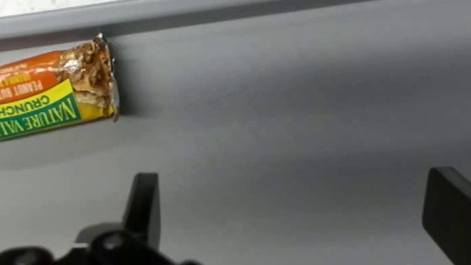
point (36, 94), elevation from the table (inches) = 1.1
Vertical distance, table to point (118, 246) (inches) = 8.1
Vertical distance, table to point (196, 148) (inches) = 0.0
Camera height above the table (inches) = 11.9
